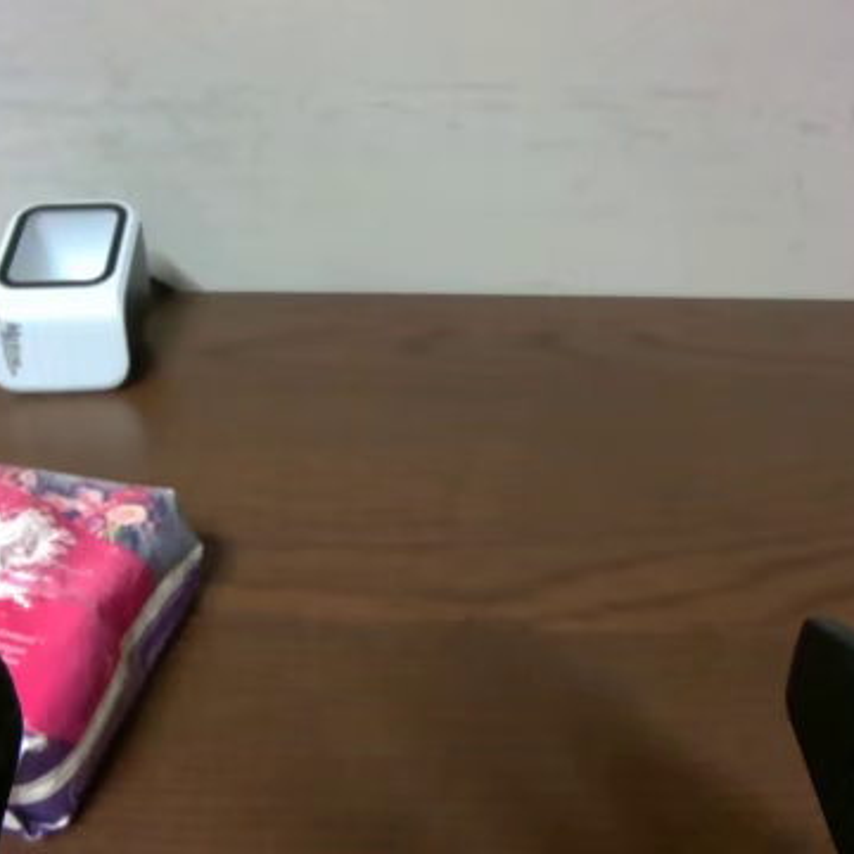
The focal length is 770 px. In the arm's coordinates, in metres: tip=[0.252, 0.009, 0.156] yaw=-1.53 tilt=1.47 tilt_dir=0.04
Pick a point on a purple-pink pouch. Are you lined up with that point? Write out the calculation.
Purple-pink pouch: at (27, 565)
Going straight down, the gripper lands: below the picture
Error right in the picture: about -0.122 m
Error up in the picture: about 0.136 m
Picture right, in the arm's axes = (cos(yaw), sin(yaw)) = (cos(-1.53), sin(-1.53)) = (0.041, -0.999)
Picture up, in the arm's axes = (-sin(yaw), cos(yaw)) = (0.999, 0.041)
Move = error right * picture right + error up * picture up = -0.122 * (0.041, -0.999) + 0.136 * (0.999, 0.041) = (0.131, 0.127) m
Target = tip + move = (0.252, 0.009) + (0.131, 0.127) = (0.383, 0.136) m
Length of the move = sqrt(0.131^2 + 0.127^2) = 0.182 m
Lined up (within 0.02 m)? 0.182 >= 0.02, so no
